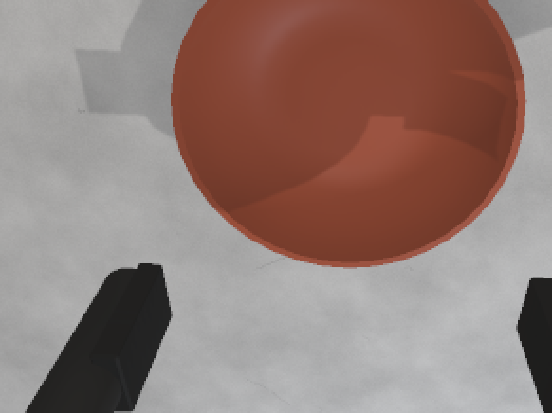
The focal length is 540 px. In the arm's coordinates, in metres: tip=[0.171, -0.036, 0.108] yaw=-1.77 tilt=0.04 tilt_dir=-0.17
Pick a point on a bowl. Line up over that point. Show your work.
Bowl: at (348, 101)
Spot straight below the gripper: (352, 113)
Error right in the image ≈ -0.002 m
Error up in the image ≈ 0.006 m
Image right, in the arm's axes = (cos(yaw), sin(yaw)) = (cos(-1.77), sin(-1.77)) = (-0.198, -0.980)
Image up, in the arm's axes = (-sin(yaw), cos(yaw)) = (0.980, -0.198)
Move = error right × image right + error up × image up = -0.002 × (-0.198, -0.980) + 0.006 × (0.980, -0.198) = (0.006, 0.001) m
Goal = tip + move = (0.171, -0.036) + (0.006, 0.001) = (0.177, -0.035) m
Length of the move = √(0.006² + 0.001²) = 0.006 m
Lined up already (within 0.02 m)? 0.006 < 0.02, so yes
